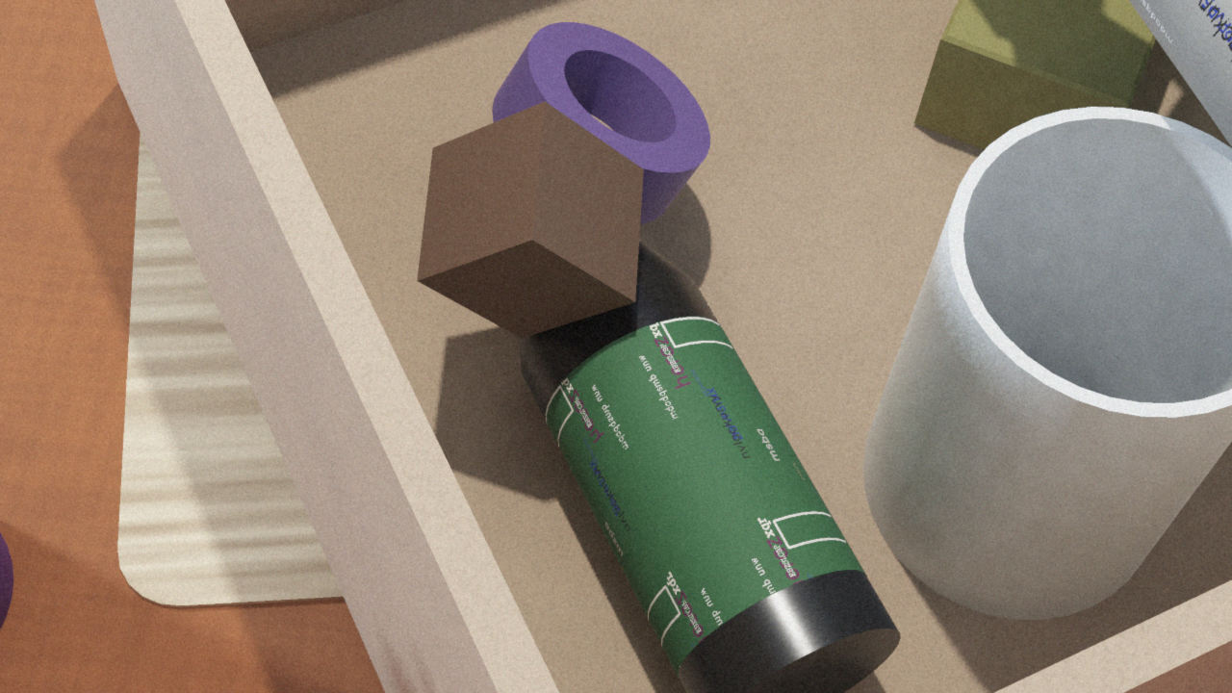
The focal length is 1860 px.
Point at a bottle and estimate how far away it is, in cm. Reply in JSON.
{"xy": [705, 497], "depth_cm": 40.8}
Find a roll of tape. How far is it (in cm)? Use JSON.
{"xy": [617, 100], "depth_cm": 48.0}
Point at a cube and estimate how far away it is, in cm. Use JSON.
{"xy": [532, 222], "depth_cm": 39.8}
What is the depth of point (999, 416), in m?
0.379
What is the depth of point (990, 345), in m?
0.366
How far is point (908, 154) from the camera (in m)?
0.517
